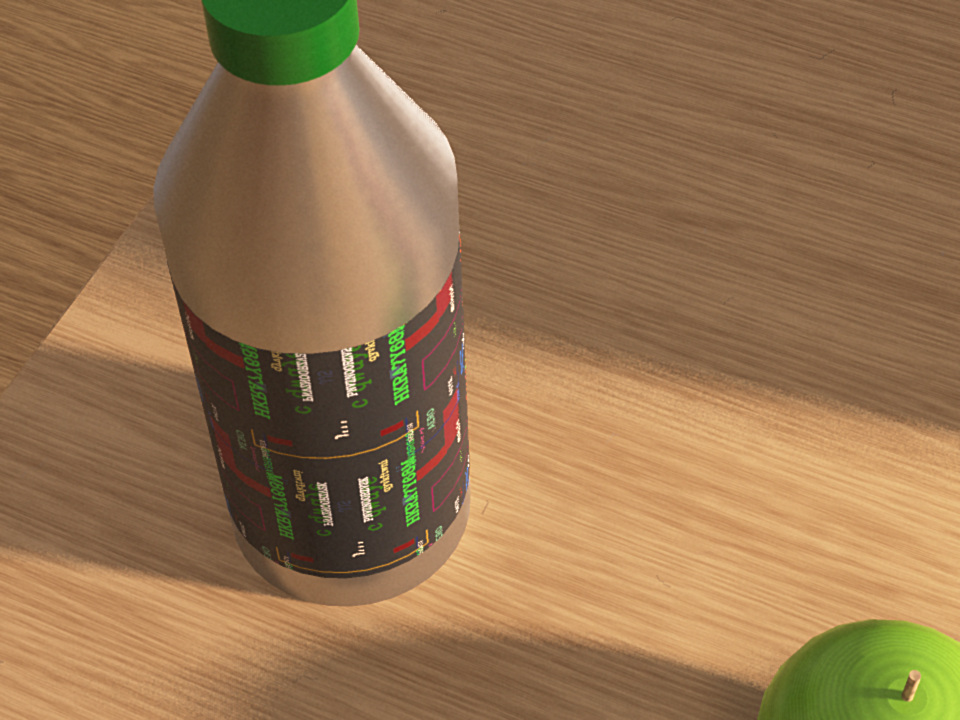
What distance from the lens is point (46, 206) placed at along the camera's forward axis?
1507 millimetres

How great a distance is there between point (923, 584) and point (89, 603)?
0.729ft

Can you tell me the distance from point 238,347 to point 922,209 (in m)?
0.256

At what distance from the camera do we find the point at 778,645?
1.528 ft

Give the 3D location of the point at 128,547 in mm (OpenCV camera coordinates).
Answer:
(-96, 51, 487)

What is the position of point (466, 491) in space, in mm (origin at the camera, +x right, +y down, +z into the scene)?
(-4, 35, 478)

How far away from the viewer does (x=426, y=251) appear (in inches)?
14.97

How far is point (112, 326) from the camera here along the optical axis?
0.534m

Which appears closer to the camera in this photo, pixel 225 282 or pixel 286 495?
pixel 225 282

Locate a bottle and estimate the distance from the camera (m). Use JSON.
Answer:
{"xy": [321, 303], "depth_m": 0.373}

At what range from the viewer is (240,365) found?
396 millimetres

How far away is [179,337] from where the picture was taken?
531 millimetres

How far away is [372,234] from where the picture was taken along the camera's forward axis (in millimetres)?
370

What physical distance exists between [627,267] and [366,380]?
0.542 feet

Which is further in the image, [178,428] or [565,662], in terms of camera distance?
[178,428]

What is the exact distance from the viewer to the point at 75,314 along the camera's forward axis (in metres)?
0.537

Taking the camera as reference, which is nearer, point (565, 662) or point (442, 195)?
point (442, 195)

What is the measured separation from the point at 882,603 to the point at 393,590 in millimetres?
129
